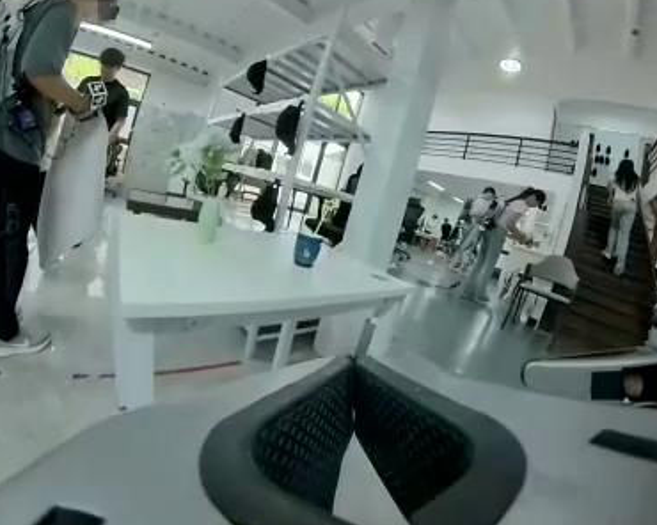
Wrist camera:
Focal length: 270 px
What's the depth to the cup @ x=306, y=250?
0.77 metres
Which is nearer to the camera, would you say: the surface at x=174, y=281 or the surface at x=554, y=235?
The surface at x=174, y=281
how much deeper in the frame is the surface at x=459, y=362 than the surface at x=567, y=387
1.52 metres
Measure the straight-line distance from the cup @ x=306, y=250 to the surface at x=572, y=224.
2.98 metres
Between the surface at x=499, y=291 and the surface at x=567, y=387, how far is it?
3.33 metres
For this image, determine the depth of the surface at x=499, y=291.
2.87 metres
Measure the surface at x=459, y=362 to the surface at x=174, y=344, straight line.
1.77 metres
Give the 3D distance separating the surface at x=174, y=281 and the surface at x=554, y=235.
3.42 metres
